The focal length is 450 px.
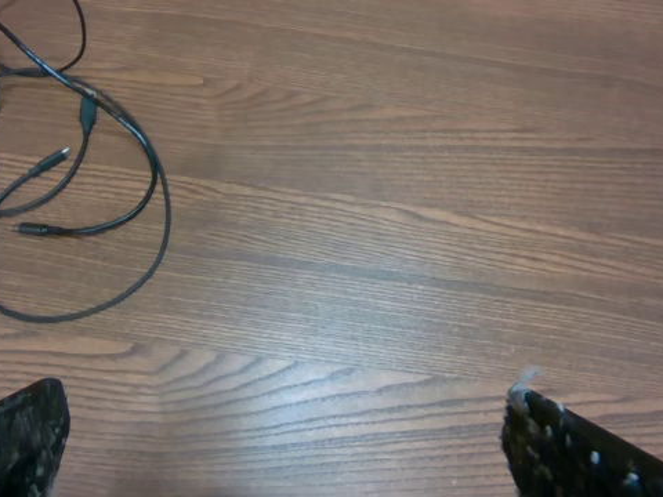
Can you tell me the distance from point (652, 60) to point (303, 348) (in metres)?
0.585

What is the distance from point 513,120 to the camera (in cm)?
52.2

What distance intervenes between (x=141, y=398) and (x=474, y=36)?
545mm

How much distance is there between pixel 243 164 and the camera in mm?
436

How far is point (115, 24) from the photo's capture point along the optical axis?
47.1cm

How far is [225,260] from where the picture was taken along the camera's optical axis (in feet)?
1.303

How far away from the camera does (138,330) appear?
0.360 metres

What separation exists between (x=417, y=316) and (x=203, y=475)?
22.1cm

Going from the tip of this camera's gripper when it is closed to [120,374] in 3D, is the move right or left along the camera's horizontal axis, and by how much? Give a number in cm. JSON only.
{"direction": "left", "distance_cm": 16.0}

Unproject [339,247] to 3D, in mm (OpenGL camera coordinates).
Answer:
(6, 1, -422)

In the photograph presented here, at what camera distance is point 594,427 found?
0.078 meters

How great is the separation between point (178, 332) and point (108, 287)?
2.84 inches

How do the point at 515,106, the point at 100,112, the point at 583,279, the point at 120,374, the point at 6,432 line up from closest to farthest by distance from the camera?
1. the point at 6,432
2. the point at 120,374
3. the point at 100,112
4. the point at 583,279
5. the point at 515,106

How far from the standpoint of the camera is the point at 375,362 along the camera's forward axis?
390 mm

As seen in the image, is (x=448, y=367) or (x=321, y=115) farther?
(x=321, y=115)

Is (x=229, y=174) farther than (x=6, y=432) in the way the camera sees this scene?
Yes

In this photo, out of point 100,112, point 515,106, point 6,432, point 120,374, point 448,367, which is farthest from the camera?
point 515,106

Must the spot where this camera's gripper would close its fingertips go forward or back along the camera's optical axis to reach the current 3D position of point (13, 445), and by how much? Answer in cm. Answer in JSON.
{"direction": "back", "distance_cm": 2.3}

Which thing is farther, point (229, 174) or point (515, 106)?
point (515, 106)

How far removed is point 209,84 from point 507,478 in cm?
46.0

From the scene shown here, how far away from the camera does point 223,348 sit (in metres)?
0.369

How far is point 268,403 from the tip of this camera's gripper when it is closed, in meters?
0.284

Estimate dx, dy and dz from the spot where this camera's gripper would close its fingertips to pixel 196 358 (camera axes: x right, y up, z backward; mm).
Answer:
(-102, -57, -266)

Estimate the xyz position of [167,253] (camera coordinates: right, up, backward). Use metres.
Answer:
(-0.146, -0.004, -0.389)

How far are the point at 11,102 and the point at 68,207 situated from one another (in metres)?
0.134

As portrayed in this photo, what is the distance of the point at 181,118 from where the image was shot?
443 mm

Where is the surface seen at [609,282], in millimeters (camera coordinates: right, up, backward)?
(274, -34, -466)
